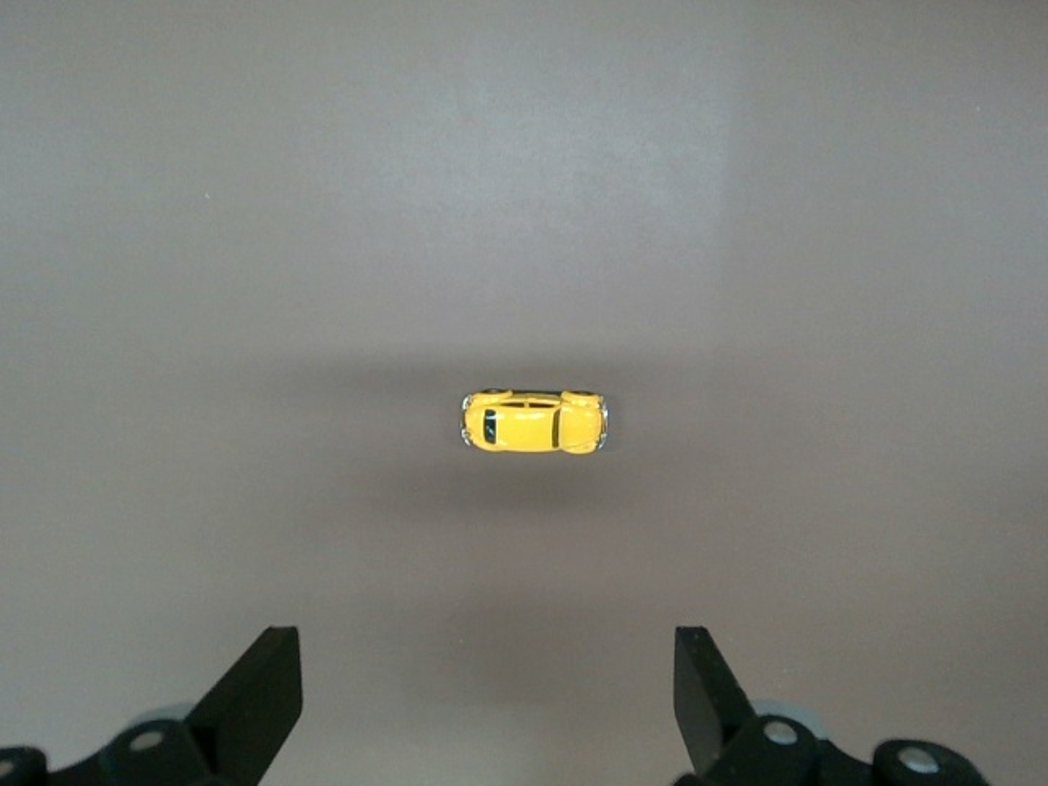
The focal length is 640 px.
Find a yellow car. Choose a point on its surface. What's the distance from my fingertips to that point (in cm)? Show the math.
Where the fingertips would meet: pixel (489, 640), depth ≈ 16.4 cm
Yellow car: pixel (526, 421), depth ≈ 47.4 cm
Forward = object depth − fingertip depth = 47.4 − 16.4 = 31.0 cm
Right of the fingertips ≈ 0.8 cm
Down from the fingertips ≈ -4.6 cm
Total distance = √(forward² + right² + down²) = √(31.0² + 0.8² + (-4.6)²) = 31.3 cm
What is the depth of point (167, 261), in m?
0.473
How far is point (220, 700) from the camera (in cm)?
11.8
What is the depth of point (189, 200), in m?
0.464
